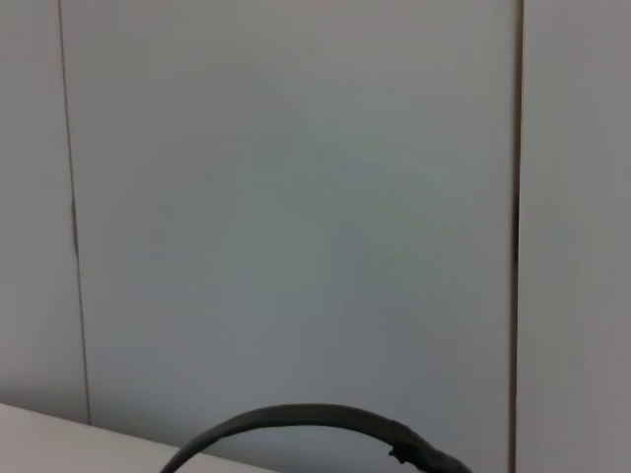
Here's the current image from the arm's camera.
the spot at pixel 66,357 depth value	571 mm
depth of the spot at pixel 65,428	539 mm
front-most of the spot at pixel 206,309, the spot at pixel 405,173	The spot at pixel 405,173
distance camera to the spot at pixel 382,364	424 mm
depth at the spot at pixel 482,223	378 mm
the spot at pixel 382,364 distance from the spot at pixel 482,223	124 mm
